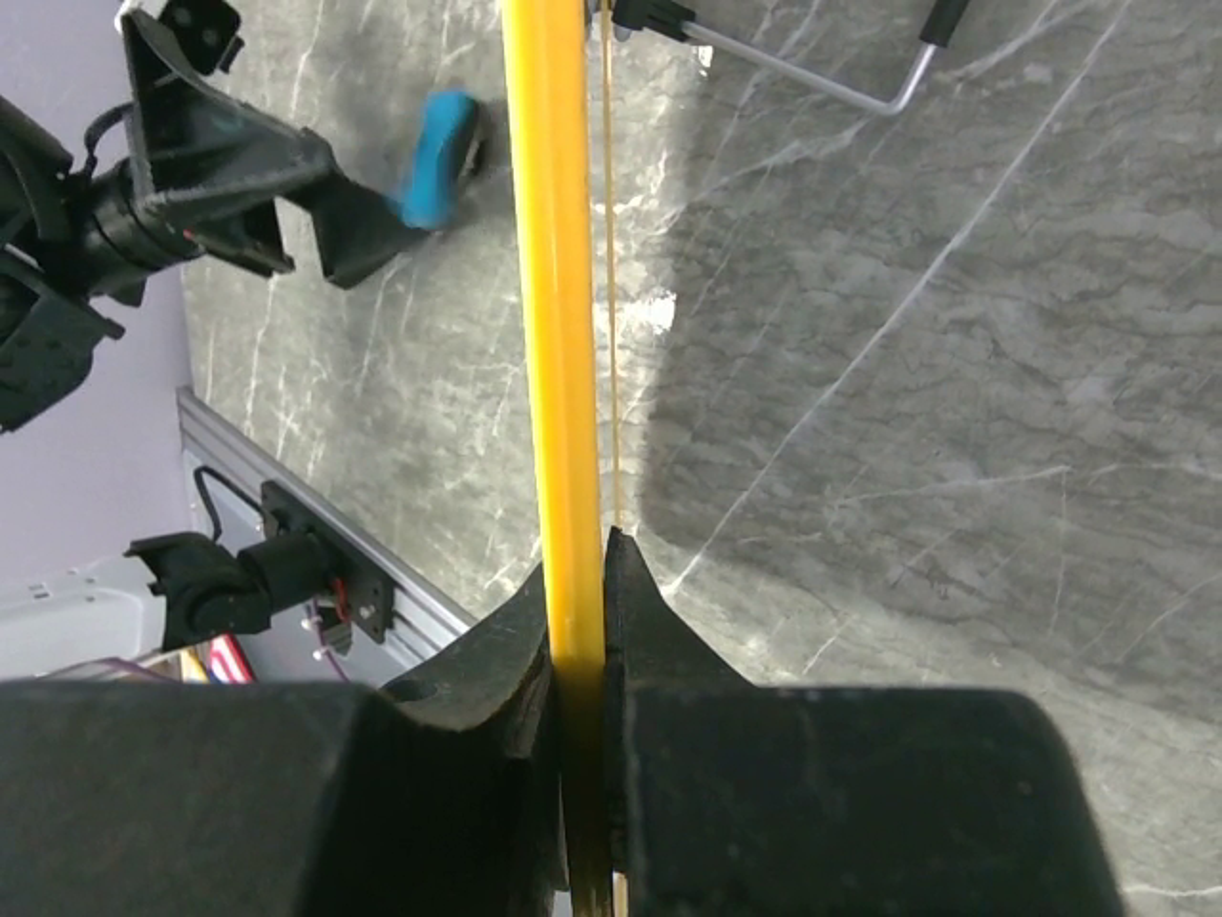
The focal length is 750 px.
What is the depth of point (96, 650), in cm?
50.8
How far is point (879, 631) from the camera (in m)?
0.335
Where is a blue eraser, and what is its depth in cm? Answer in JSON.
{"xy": [426, 199], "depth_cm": 40.3}
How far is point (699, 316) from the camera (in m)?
0.353
